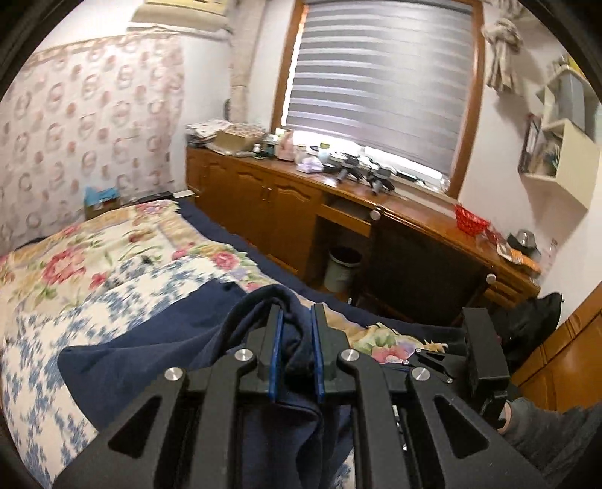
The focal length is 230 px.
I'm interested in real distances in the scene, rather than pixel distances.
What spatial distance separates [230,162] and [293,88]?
32.48 inches

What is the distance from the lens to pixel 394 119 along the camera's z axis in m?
1.261

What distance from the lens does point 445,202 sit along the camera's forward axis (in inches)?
46.95

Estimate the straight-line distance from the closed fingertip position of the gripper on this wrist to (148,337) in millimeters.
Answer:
265

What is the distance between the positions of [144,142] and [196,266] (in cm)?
179.3

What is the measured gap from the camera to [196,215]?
1212 mm

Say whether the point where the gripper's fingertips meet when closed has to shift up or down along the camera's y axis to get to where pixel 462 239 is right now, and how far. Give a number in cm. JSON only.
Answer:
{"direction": "up", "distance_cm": 8.7}

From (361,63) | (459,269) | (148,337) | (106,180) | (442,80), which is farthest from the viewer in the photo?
(106,180)

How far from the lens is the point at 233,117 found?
1770 mm

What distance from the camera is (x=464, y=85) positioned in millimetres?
872

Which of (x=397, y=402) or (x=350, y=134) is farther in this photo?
(x=350, y=134)

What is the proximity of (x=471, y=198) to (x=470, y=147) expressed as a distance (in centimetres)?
31.6

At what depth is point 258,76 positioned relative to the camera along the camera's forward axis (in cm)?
160.4

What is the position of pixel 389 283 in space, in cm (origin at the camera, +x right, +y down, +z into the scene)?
(32.7, 12.0, 78.7)

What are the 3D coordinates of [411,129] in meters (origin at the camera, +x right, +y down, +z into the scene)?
(0.726, -0.781, 1.223)

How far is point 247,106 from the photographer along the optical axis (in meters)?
1.779

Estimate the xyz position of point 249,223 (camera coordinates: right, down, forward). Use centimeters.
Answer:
(-36.0, -19.2, 166.1)

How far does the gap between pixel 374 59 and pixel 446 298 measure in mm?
1554

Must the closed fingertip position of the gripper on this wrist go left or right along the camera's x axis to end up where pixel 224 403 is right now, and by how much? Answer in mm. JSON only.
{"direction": "left", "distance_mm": 21}

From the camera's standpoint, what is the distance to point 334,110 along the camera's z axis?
4.836 feet

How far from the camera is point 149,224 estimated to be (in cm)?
102.9

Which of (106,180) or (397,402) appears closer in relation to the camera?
(397,402)

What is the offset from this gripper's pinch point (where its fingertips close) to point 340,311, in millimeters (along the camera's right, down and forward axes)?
(140, 171, 621)

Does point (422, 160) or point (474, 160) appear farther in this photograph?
point (422, 160)

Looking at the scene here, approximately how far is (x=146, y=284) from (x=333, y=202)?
109.1 centimetres

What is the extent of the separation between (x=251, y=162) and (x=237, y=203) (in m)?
0.346

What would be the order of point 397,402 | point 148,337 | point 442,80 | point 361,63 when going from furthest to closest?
point 361,63 > point 442,80 > point 148,337 > point 397,402
